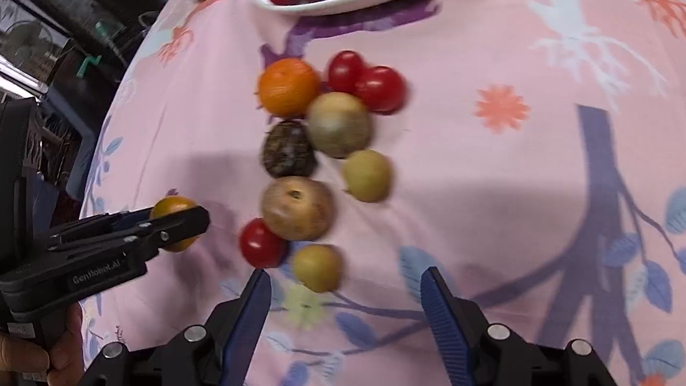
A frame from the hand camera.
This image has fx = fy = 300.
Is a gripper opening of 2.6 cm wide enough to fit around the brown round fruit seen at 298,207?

Nope

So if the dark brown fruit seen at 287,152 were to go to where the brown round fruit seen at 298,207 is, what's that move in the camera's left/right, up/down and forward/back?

Right 1.1 cm, then down 3.4 cm, then back 2.3 cm

